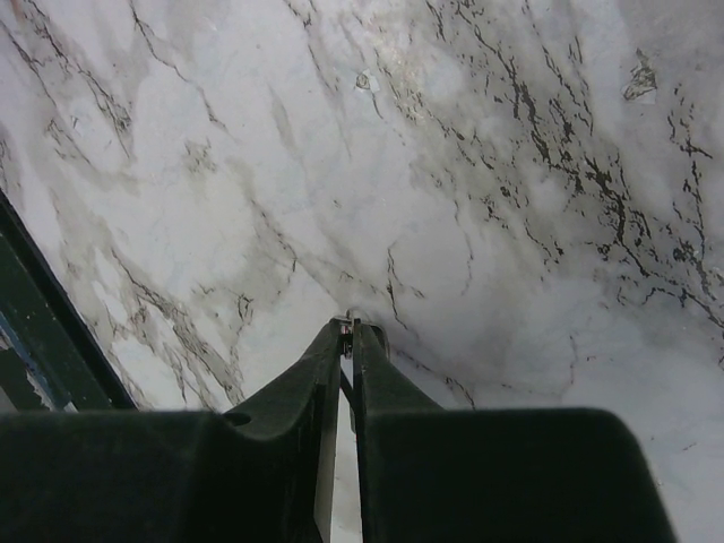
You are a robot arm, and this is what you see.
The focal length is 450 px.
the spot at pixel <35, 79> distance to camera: 7.5 in
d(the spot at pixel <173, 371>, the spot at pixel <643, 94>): 8.8 in
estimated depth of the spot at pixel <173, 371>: 8.9 in
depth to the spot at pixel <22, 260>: 10.2 in
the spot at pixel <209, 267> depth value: 7.3 in
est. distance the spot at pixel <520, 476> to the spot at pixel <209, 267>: 6.8 in
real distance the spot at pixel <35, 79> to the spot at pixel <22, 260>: 4.7 in
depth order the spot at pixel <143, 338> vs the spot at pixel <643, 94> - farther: the spot at pixel <143, 338>
